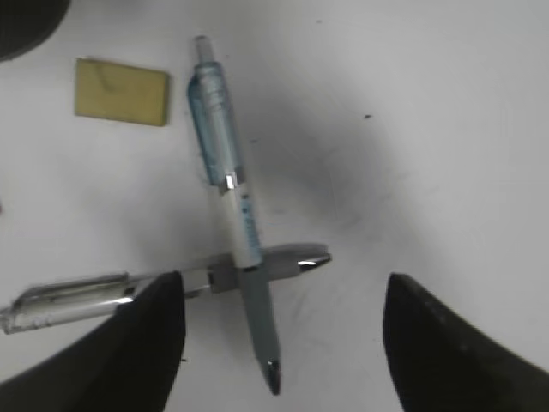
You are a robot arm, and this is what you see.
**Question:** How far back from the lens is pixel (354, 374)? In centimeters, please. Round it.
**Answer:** 22 cm

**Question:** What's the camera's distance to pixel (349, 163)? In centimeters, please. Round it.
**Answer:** 20 cm

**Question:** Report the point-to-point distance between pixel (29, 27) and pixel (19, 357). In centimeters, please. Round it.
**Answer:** 14 cm

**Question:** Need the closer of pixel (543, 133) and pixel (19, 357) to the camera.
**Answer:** Pixel (19, 357)

